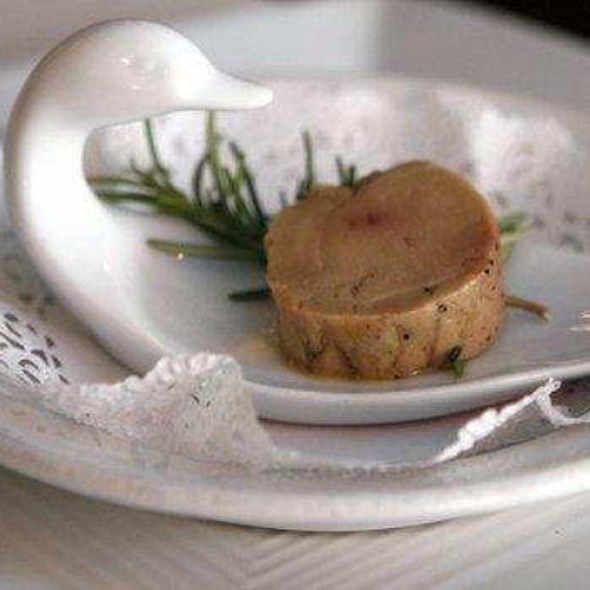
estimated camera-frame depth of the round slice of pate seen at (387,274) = 35.8 cm
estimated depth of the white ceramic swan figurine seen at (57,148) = 36.6 cm
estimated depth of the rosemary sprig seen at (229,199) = 42.1 cm
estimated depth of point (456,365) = 35.7 cm
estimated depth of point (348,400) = 34.4 cm
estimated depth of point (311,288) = 35.8 cm
